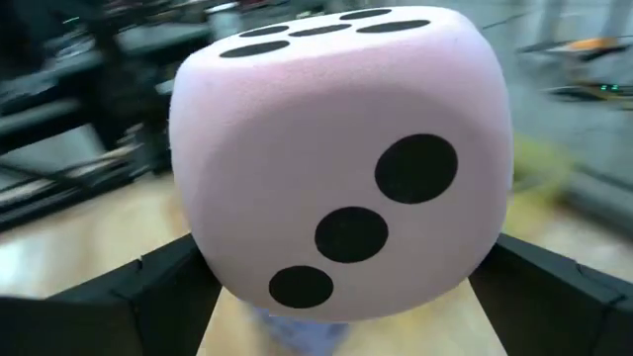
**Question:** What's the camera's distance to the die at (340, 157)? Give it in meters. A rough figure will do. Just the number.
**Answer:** 0.06

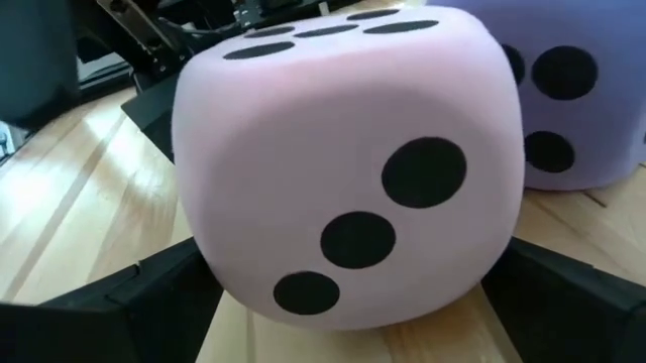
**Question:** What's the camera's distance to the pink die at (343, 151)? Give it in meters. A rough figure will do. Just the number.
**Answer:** 0.06

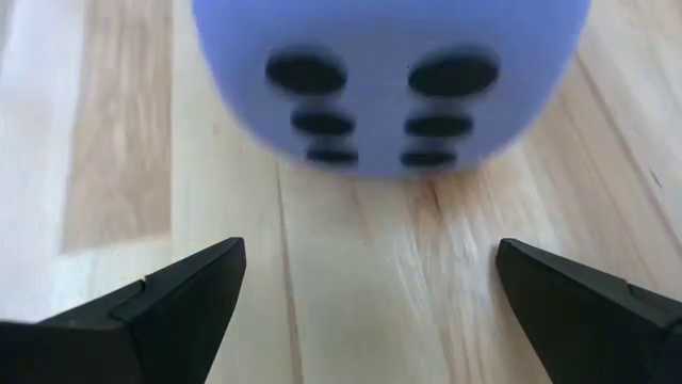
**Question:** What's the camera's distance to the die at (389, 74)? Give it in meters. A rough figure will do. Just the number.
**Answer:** 0.07

